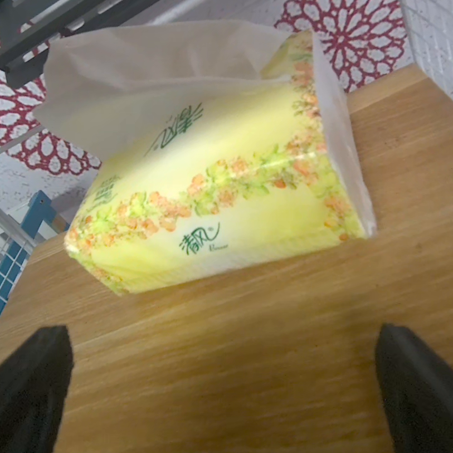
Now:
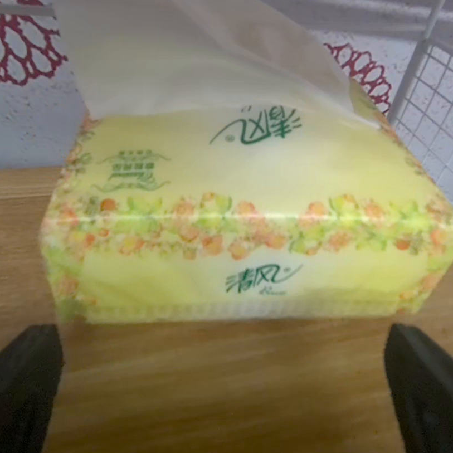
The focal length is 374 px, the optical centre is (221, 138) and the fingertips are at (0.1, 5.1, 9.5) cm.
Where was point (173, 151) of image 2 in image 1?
[125, 171]
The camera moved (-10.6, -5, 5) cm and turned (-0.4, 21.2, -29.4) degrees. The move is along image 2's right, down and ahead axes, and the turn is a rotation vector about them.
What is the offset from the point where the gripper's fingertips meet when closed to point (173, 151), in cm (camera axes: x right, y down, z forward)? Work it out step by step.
Match in image 1: (125, 171)
Lens distortion: small
Without the rotation = (125, 171) rotated by (0.4, -21.2, 29.4) degrees = (-44, 74)
Disparity in x = -44 - 173 = -217 px
Pixels from centre = -44 - 221 = -265 px
Depth = (focal length * move right - pixels from centre * move ahead) / disparity = (374 * (-10.6) - (-265) * 5) / (-217) = (-3964.4 - (-1325)) / (-217) = -2639.4 / (-217) = 12.2 cm
Right of the camera = (x - centre x) * depth / focal length = (173 - 221) * 12.2 / 374 = -1.6 cm
Down from the camera = (y - centre y) * depth / focal length = (151 - 138) * 12.2 / 374 = 0.4 cm
From the fingertips = (right, down, depth) - fingertips = (-1.6, 0.4, 12.2) - (0.1, 5.1, 9.5) = (-1.7, -4.7, 2.7) cm
Would the fingertips close on that exact spot? no
